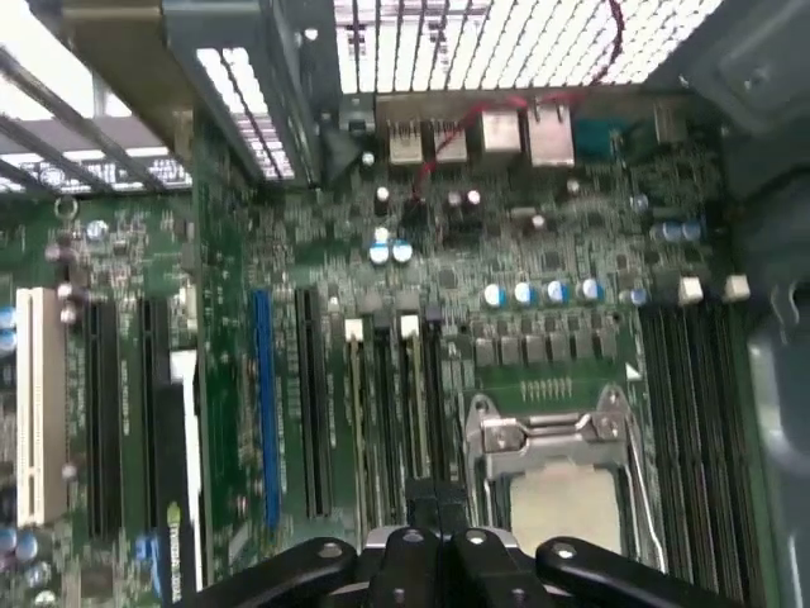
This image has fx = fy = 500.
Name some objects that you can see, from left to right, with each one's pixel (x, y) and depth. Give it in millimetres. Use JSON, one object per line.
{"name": "blue silver capacitor", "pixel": [8, 321], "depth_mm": 192}
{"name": "blue silver capacitor", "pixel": [8, 338], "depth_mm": 192}
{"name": "blue silver capacitor", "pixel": [27, 549], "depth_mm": 184}
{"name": "white expansion slot", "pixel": [41, 365], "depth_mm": 184}
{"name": "black memory slot", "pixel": [100, 328], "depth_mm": 195}
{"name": "black memory slot", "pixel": [153, 327], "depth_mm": 198}
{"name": "green circuit motherboard", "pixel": [253, 373], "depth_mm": 180}
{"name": "blue expansion slot", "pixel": [262, 303], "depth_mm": 198}
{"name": "black memory slot", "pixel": [311, 362], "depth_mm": 201}
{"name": "black memory slot", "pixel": [384, 371], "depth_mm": 203}
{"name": "black memory slot", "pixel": [432, 331], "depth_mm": 203}
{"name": "blue silver capacitor", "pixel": [494, 295], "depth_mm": 203}
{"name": "blue silver capacitor", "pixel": [557, 291], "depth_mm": 205}
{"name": "red wire", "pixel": [572, 98], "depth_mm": 190}
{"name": "blue silver capacitor", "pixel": [589, 289], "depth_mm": 206}
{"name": "blue silver capacitor", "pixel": [637, 297], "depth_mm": 206}
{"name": "blue silver capacitor", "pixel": [671, 232], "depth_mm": 210}
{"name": "blue silver capacitor", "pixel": [691, 229], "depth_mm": 211}
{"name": "black memory slot", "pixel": [699, 432], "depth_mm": 209}

